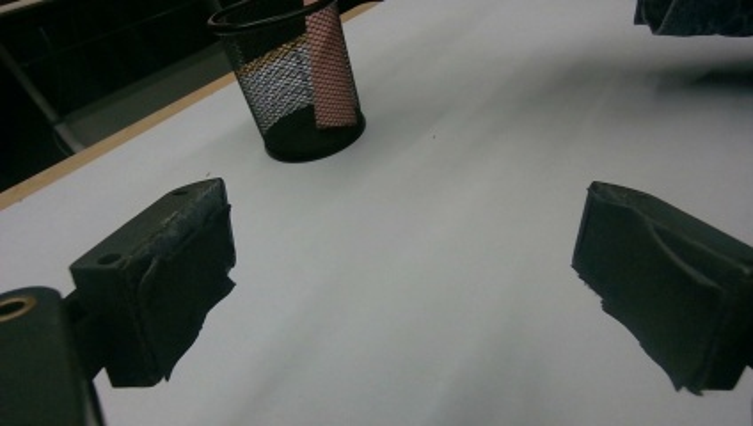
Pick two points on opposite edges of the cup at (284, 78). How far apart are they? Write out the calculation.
Real size ~ 7.9 cm
Edges: (240, 88), (351, 64)
Size in pixels = sqrt((351 - 240)**2 + (88 - 64)**2) = 114 px
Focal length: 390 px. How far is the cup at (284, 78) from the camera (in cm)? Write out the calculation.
Distance = focal length * real size / size in pixels = 390 * 7.9 / 114 = 27.0 cm
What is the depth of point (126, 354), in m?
0.069
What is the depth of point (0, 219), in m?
0.304
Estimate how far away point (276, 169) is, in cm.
28.6
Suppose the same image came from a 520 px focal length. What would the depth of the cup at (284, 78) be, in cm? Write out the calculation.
Distance = focal length * real size / size in pixels = 520 * 7.9 / 114 = 36.0 cm
